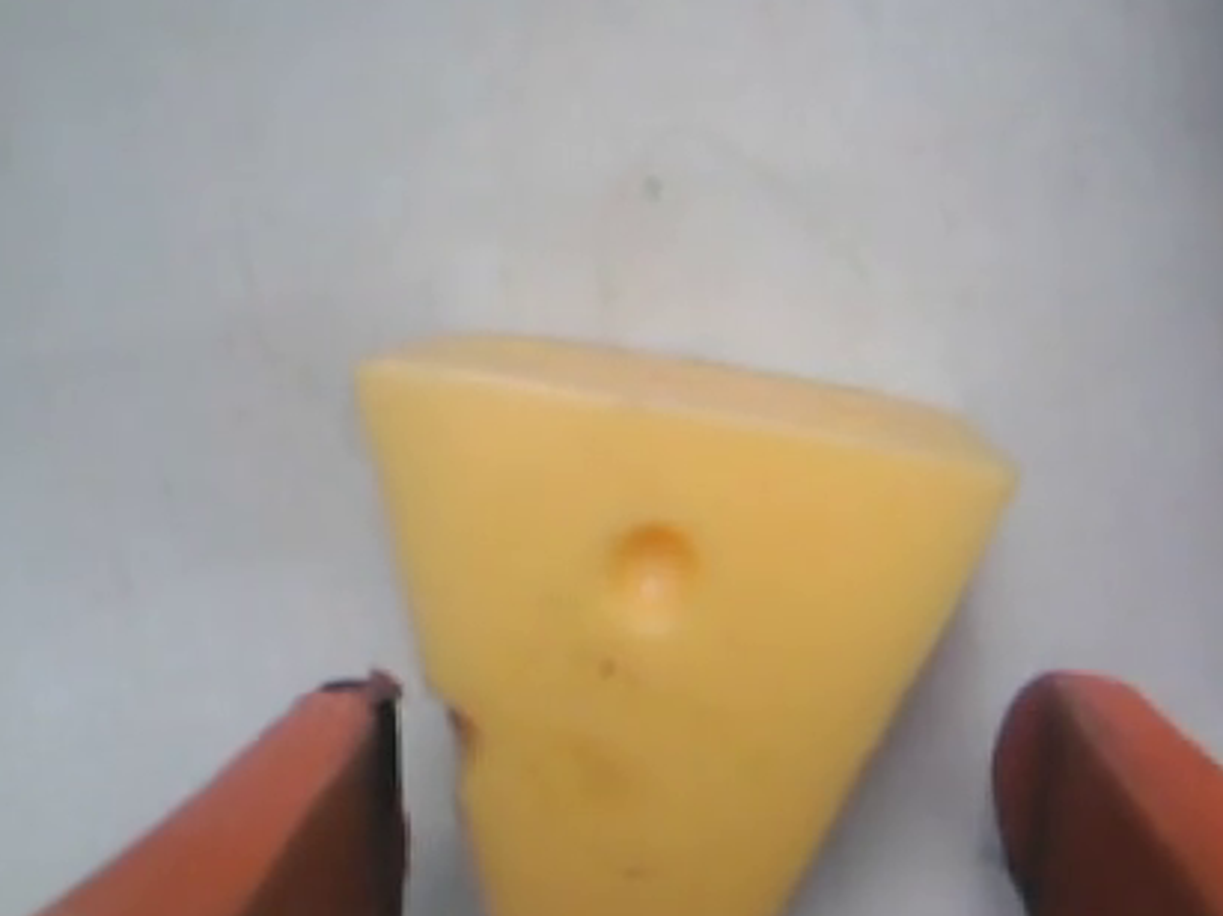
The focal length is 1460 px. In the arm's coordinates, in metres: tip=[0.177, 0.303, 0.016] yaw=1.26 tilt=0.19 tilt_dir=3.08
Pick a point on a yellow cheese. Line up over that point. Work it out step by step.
Yellow cheese: pixel (665, 694)
Going straight down, the gripper lands at: (723, 782)
Gap right in the image ≈ -0.004 m
Gap up in the image ≈ 0.010 m
Image right, in the arm's axes = (cos(yaw), sin(yaw)) = (cos(1.26), sin(1.26)) = (0.306, 0.952)
Image up, in the arm's axes = (-sin(yaw), cos(yaw)) = (-0.952, 0.306)
Move = gap right · image right + gap up · image up = -0.004 · (0.306, 0.952) + 0.010 · (-0.952, 0.306) = (-0.011, -0.001) m
Target = tip + move = (0.177, 0.303) + (-0.011, -0.001) = (0.166, 0.302) m
Distance to move = √((-0.011)² + (-0.001)²) = 0.011 m
Lined up already (within 0.02 m)? 0.011 < 0.02, so yes
